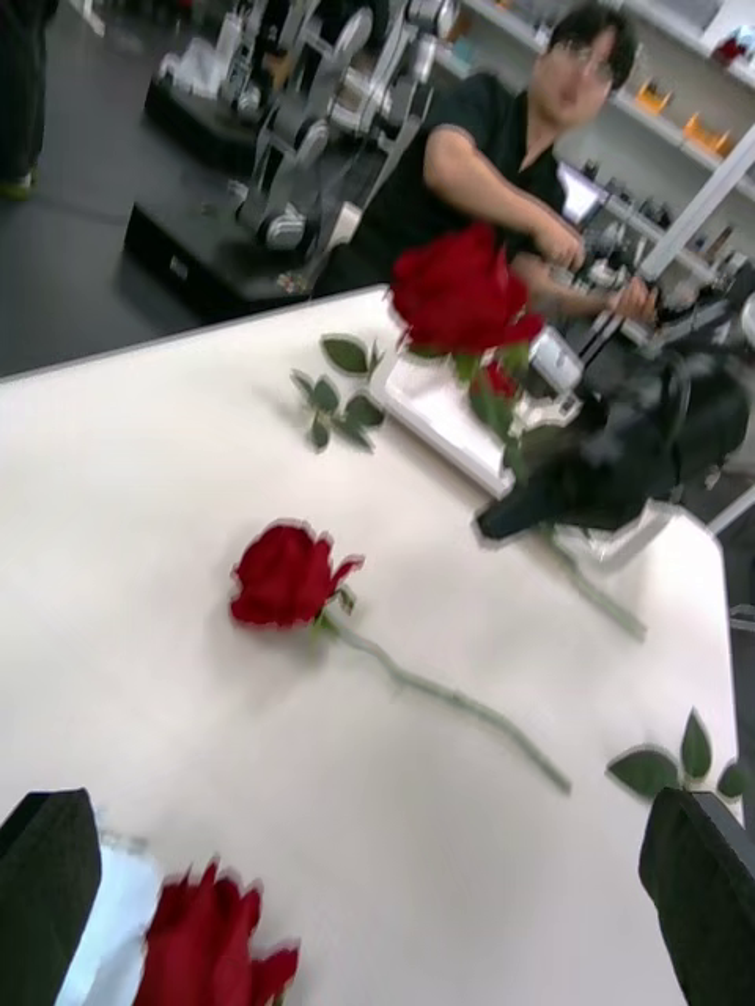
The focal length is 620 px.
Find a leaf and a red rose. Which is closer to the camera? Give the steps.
Leaf: at (645, 774), depth ≈ 52.2 cm
Red rose: at (283, 574), depth ≈ 41.4 cm
Depths: 41.4 < 52.2
Closer to the camera: red rose
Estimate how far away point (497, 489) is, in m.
0.713
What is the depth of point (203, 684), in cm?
39.2
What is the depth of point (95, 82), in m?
3.480
